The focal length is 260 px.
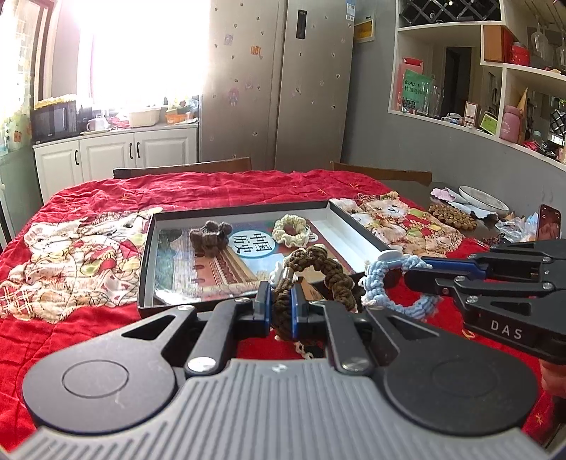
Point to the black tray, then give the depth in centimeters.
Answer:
(147,262), 29.2 centimeters

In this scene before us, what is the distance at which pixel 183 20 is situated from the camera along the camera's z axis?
5.222ft

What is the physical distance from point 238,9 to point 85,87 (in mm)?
1453

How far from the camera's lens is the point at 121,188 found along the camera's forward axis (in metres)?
0.534

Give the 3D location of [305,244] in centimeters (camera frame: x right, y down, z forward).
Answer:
(3.7, 2.9, 39.0)

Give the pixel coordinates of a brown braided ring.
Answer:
(318,269)

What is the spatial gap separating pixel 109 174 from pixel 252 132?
3.536ft

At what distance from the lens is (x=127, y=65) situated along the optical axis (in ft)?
5.354

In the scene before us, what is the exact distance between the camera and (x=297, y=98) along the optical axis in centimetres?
142.9

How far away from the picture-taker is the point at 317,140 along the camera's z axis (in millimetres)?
1586

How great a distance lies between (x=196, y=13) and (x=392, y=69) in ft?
5.406

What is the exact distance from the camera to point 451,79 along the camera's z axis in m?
2.119

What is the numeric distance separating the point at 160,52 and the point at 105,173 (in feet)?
3.607

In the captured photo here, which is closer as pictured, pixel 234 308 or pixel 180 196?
pixel 234 308

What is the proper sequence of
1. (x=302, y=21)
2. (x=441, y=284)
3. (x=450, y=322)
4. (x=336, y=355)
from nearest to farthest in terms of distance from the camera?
(x=336, y=355) → (x=441, y=284) → (x=450, y=322) → (x=302, y=21)

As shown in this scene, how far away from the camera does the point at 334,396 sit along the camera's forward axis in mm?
47

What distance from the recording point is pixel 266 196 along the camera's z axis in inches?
22.91

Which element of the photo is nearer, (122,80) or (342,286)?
(342,286)

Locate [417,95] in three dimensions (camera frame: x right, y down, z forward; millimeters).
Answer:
(709, -671, 1108)

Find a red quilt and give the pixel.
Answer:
(88, 333)

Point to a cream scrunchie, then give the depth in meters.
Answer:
(292,230), 0.426 meters
